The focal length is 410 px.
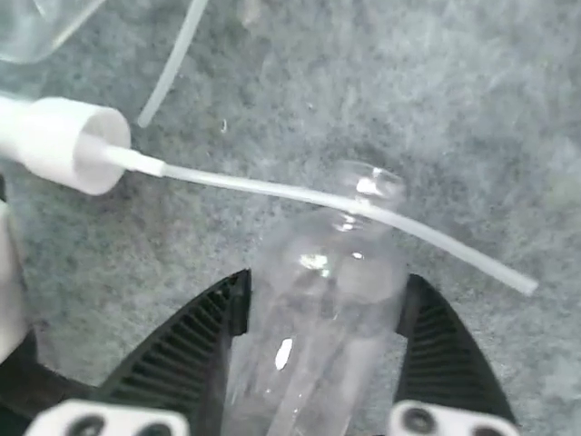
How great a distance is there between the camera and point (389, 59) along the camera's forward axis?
11.8 cm

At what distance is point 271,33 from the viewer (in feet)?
0.382

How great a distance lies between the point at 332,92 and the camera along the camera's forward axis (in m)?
0.122

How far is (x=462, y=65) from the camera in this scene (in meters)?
0.119

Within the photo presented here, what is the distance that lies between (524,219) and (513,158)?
0.069 feet

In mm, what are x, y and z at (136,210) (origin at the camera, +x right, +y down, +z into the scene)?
(-53, -3, 134)

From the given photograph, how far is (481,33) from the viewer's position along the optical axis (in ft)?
0.381

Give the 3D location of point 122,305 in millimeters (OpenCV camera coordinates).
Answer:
(-63, 31, 146)

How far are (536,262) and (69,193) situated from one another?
15.7cm

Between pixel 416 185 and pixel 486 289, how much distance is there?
0.045m

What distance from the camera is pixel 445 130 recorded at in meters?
0.126

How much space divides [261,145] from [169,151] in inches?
1.14

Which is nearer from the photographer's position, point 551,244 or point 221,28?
point 221,28

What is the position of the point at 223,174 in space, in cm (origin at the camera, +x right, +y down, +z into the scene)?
(-2.4, -1.4, 13.1)

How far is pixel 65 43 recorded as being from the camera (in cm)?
12.2

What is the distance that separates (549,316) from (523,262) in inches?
0.93

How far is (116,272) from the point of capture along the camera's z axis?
14.2 cm

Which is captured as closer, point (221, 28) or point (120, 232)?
point (221, 28)

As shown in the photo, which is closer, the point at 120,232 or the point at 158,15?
the point at 158,15

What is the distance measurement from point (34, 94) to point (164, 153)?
45mm

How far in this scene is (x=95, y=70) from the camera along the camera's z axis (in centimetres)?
12.4
